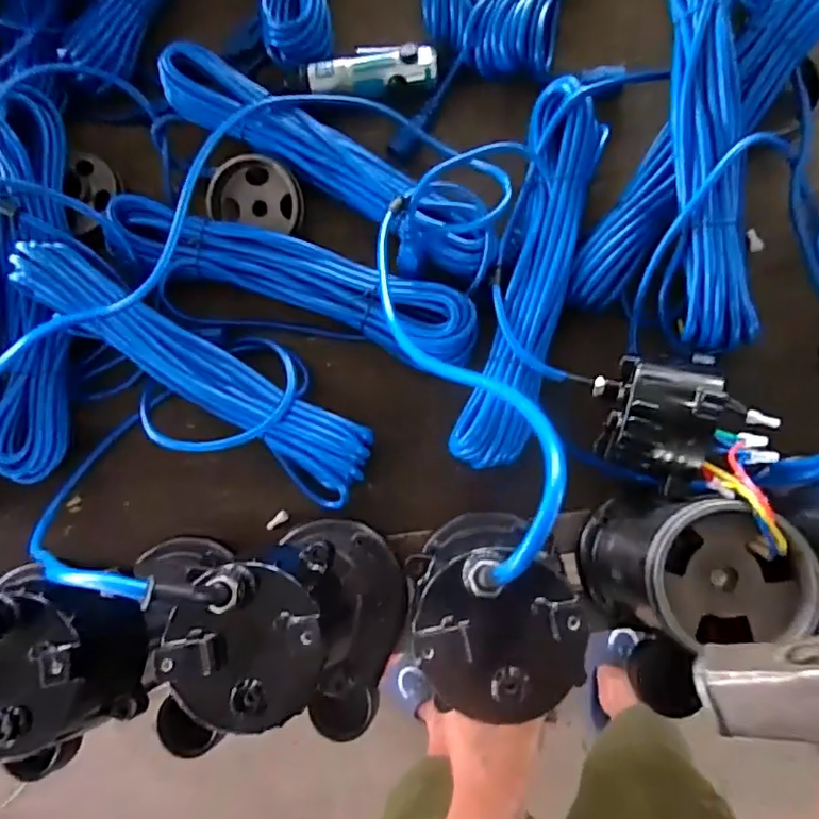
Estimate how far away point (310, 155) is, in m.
0.510
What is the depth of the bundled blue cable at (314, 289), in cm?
55.3
